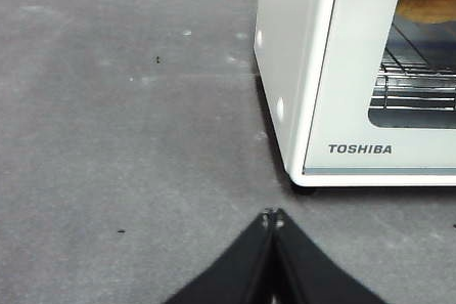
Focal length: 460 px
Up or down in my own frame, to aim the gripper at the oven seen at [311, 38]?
up
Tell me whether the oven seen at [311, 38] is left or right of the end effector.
right
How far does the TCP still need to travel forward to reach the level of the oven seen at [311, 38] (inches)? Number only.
5.4
